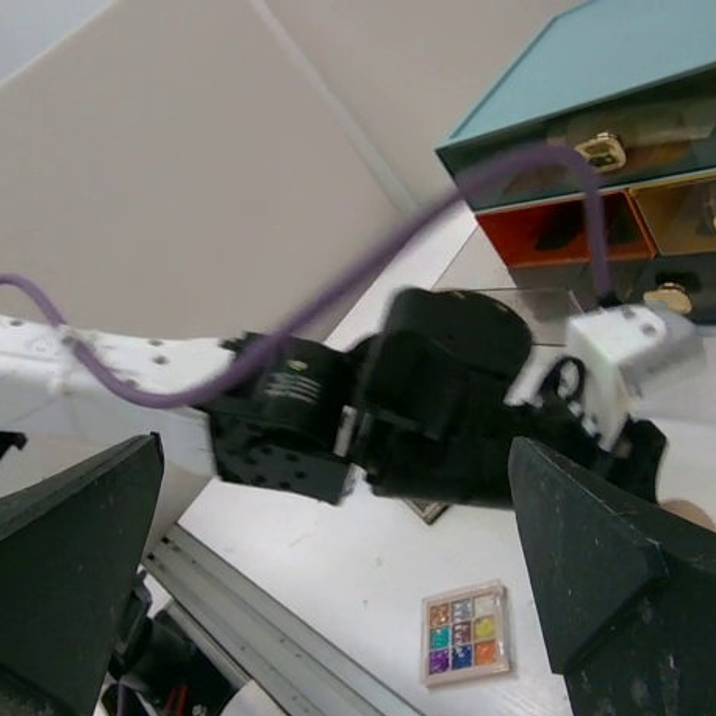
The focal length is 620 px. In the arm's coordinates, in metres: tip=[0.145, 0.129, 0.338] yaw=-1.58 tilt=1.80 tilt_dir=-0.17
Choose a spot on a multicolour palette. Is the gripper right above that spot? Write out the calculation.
Multicolour palette: at (465, 641)
Spot straight below the gripper: below the image
Gap right in the image: about -0.118 m
Gap up in the image: about 0.157 m
Image right, in the arm's axes = (cos(yaw), sin(yaw)) = (cos(-1.58), sin(-1.58)) = (-0.009, -1.000)
Image up, in the arm's axes = (-sin(yaw), cos(yaw)) = (1.000, -0.009)
Move = gap right * image right + gap up * image up = -0.118 * (-0.009, -1.000) + 0.157 * (1.000, -0.009) = (0.158, 0.117) m
New position = tip + move = (0.145, 0.129) + (0.158, 0.117) = (0.303, 0.246) m
Length of the move = sqrt(0.158^2 + 0.117^2) = 0.197 m
Lined up (within 0.02 m)? 0.197 >= 0.02, so no
